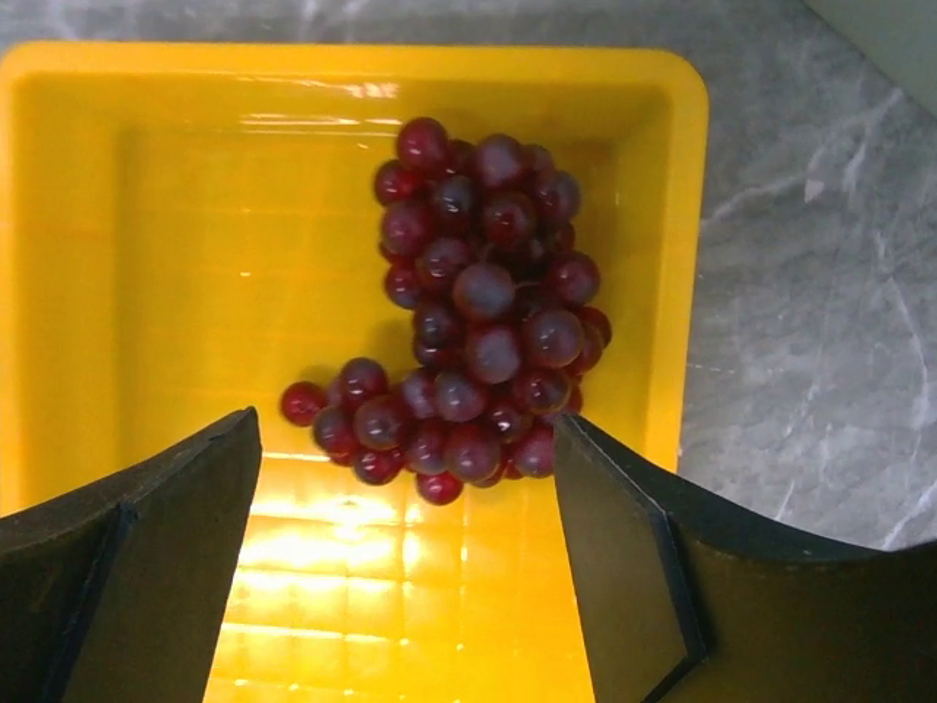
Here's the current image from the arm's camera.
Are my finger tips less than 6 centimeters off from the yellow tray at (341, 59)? no
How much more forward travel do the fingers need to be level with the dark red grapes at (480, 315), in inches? Something like 2.5 inches.
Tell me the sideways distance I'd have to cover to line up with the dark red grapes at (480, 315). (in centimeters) Best guess: 2.2 centimeters right.
